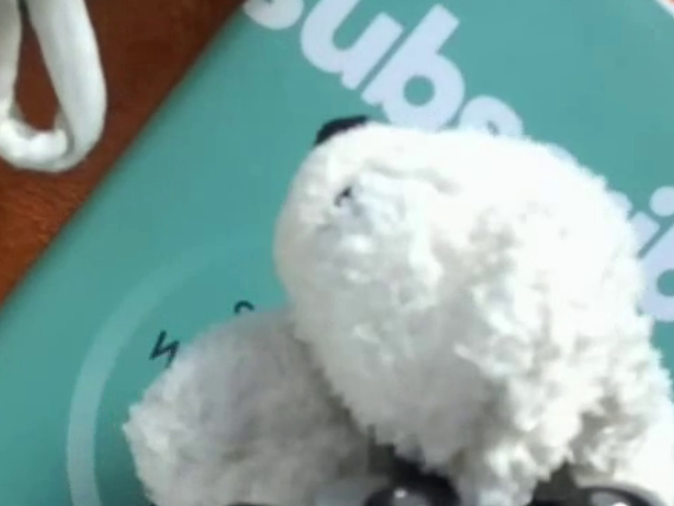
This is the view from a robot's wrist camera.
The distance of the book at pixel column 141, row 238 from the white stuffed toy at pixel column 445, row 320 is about 10.2 centimeters.
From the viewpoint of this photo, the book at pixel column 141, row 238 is 22.4 centimeters away.
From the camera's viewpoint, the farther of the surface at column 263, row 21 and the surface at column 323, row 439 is the surface at column 263, row 21.
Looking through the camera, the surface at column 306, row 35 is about 22.0 centimeters away.
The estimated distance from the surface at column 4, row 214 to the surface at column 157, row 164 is 5.5 centimeters.
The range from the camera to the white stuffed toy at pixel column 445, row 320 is 14.1 centimeters.
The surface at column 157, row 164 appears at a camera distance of 22.2 centimeters.
